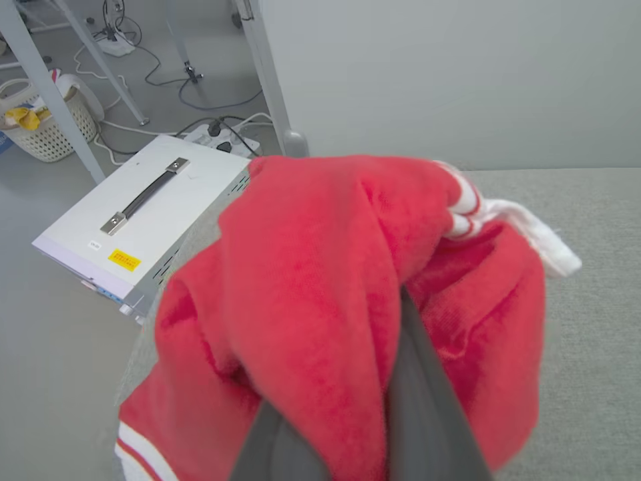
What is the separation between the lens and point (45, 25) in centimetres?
156.2

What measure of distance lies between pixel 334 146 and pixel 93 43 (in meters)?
0.76

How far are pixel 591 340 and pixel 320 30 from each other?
0.41 metres

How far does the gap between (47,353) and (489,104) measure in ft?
2.83

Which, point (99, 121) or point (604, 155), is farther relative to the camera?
point (99, 121)

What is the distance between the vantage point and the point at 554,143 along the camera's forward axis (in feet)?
1.44

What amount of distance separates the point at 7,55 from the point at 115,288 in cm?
169.2

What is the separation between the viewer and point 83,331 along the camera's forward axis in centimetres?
64.0

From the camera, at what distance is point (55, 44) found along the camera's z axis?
4.696 feet

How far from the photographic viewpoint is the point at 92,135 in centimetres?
96.2

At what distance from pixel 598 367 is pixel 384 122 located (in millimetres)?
398

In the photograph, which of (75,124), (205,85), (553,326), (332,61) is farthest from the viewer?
(205,85)

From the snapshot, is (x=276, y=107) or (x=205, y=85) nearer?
(x=276, y=107)

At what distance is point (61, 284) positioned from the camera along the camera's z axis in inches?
27.98

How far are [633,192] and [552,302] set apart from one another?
0.14 meters

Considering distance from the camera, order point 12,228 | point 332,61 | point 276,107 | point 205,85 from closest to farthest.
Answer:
1. point 332,61
2. point 276,107
3. point 12,228
4. point 205,85

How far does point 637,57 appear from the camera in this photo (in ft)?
1.07

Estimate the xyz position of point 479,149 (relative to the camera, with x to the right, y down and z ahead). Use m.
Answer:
(0.245, -0.140, 0.478)

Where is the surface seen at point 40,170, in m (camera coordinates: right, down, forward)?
(-0.784, -0.198, 0.937)

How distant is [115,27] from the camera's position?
1326 mm

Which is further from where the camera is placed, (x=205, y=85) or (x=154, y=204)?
(x=205, y=85)

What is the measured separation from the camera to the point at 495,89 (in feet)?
1.30

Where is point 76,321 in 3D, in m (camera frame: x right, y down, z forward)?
(-0.471, 0.157, 0.656)
